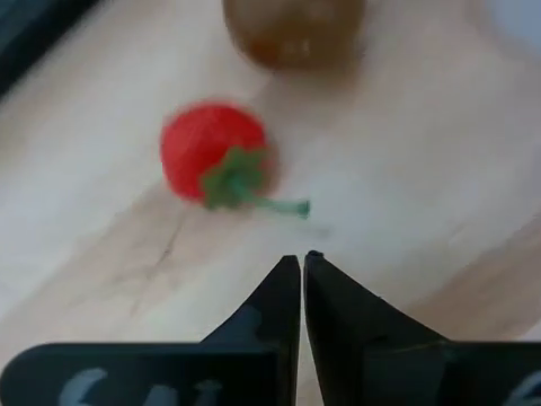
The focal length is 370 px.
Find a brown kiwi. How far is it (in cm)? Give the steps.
Pixel: (295, 34)
Edges: (231, 34), (357, 34)
Span in the image = 357 − 231 = 126 px
Actual span ≈ 4.4 cm
Distance = focal length × actual span / span in the image = 370 × 4.4 / 126 = 12.9 cm
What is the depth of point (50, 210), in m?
0.170
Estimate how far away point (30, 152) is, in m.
0.178
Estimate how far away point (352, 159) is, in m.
0.141
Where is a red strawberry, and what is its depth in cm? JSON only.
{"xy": [214, 147], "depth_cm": 12.5}
